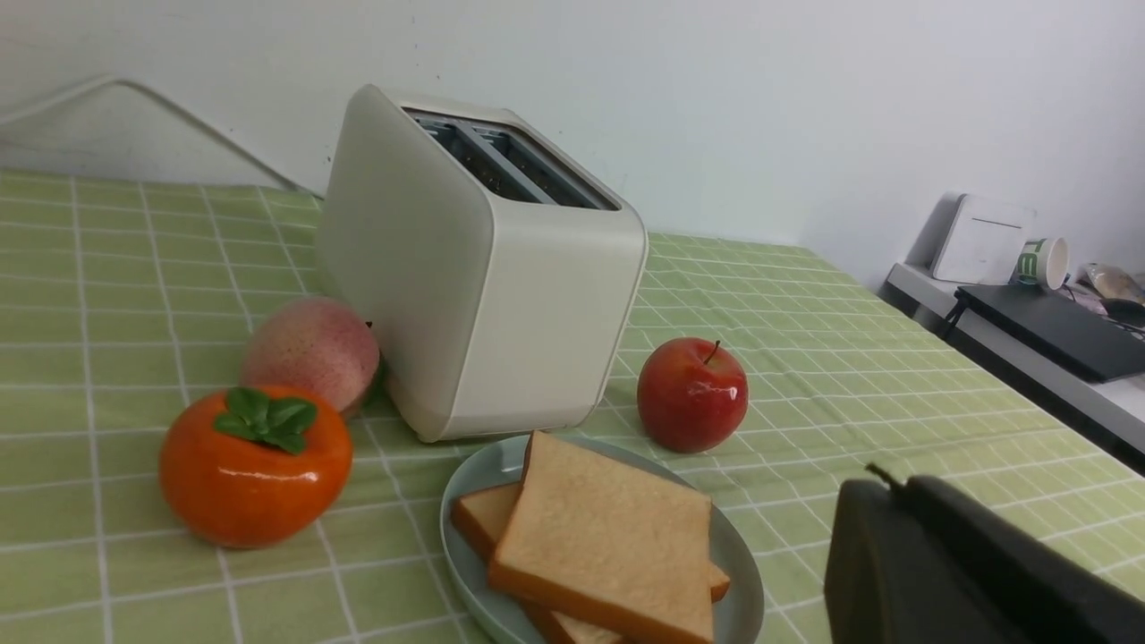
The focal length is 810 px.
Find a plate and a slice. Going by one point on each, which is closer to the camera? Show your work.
Plate: at (490, 468), depth ≈ 48.2 cm
Slice: at (602, 546), depth ≈ 41.8 cm
Comparison: 41.8 < 48.2
Closer: slice
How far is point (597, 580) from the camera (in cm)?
39.4
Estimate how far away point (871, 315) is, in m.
0.999
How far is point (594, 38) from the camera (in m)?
0.837
